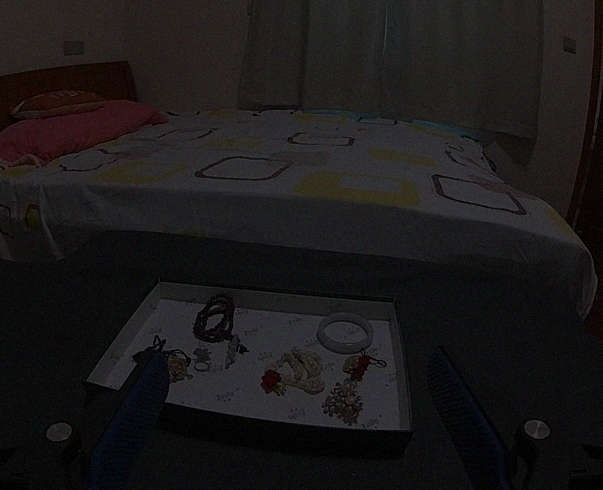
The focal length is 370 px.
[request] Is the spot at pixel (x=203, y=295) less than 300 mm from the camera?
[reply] No
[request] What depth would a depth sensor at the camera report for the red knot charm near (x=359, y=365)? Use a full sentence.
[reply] The camera depth at the red knot charm near (x=359, y=365) is 396 mm.
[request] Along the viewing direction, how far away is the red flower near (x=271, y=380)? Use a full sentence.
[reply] Judging by eye, the red flower near (x=271, y=380) is 372 mm from the camera.
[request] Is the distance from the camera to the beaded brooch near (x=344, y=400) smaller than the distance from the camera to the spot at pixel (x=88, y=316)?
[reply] Yes
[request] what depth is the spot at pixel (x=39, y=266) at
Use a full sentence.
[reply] In camera coordinates, the spot at pixel (x=39, y=266) has a depth of 570 mm.
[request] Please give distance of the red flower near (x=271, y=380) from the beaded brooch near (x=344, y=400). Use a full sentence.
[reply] The distance of the red flower near (x=271, y=380) from the beaded brooch near (x=344, y=400) is about 79 mm.
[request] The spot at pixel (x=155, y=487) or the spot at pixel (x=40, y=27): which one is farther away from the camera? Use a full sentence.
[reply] Of the spot at pixel (x=155, y=487) and the spot at pixel (x=40, y=27), the one with the larger depth is the spot at pixel (x=40, y=27).
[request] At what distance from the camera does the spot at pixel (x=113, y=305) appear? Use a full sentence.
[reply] From the lens, the spot at pixel (x=113, y=305) is about 486 mm away.
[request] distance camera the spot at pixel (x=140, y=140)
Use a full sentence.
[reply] From the lens, the spot at pixel (x=140, y=140) is about 1337 mm away.
